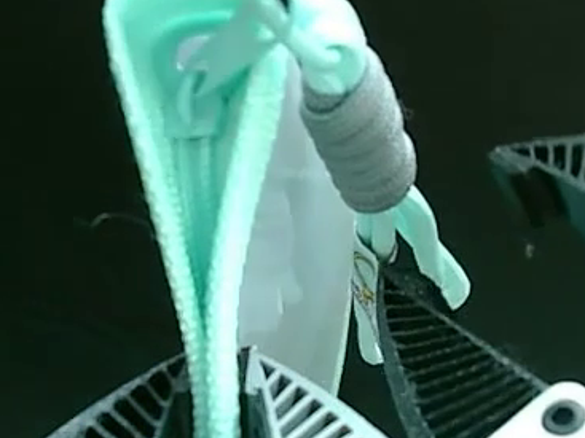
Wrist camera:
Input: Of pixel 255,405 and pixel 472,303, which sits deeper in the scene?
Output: pixel 472,303
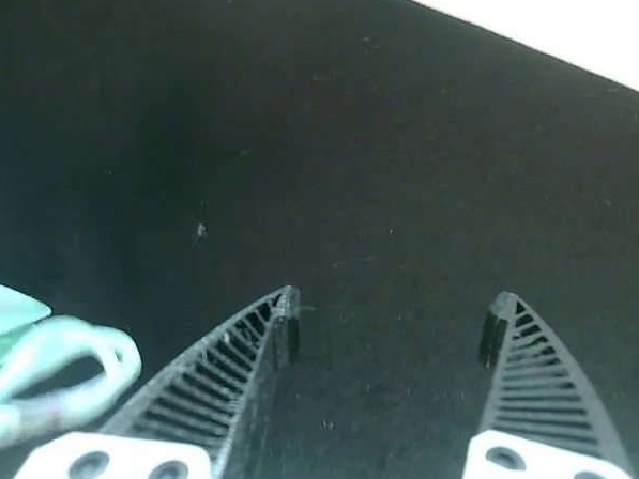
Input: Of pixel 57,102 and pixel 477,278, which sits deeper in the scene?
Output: pixel 57,102
